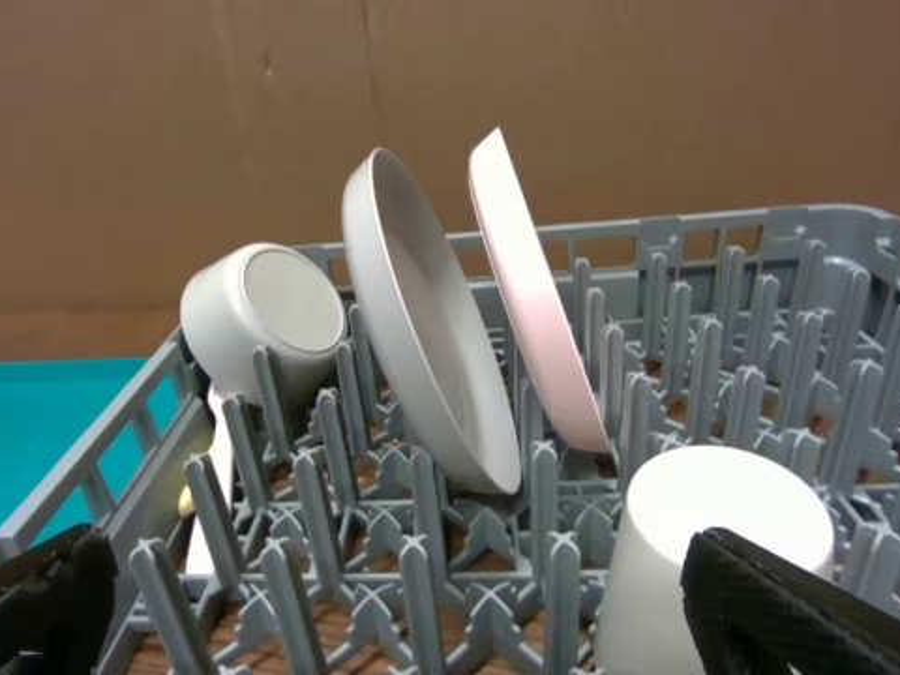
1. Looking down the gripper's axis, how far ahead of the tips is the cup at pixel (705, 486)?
8.4 cm
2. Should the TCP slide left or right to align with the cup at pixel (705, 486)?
Right
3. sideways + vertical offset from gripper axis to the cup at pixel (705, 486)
9.8 cm to the right, 5.3 cm down
